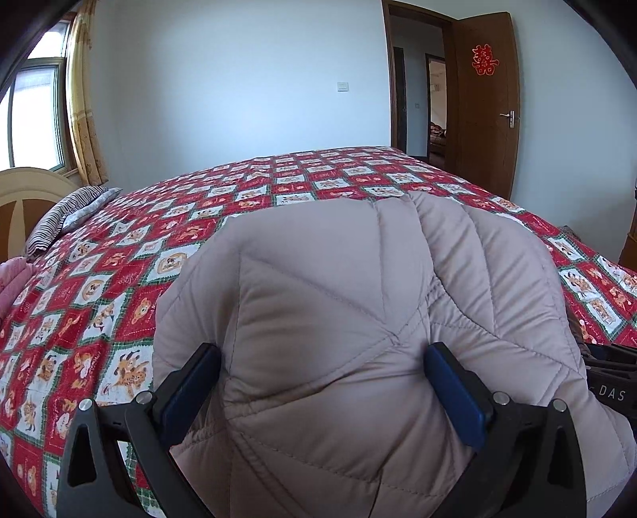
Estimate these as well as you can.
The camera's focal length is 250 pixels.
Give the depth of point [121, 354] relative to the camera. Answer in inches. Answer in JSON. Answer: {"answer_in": 7.3}
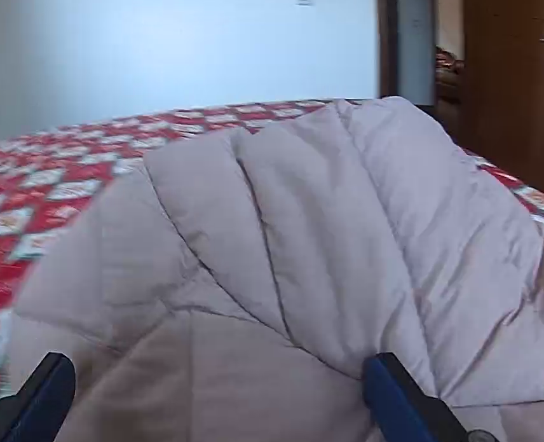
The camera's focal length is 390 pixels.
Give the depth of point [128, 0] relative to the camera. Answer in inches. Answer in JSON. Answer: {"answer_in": 68.4}
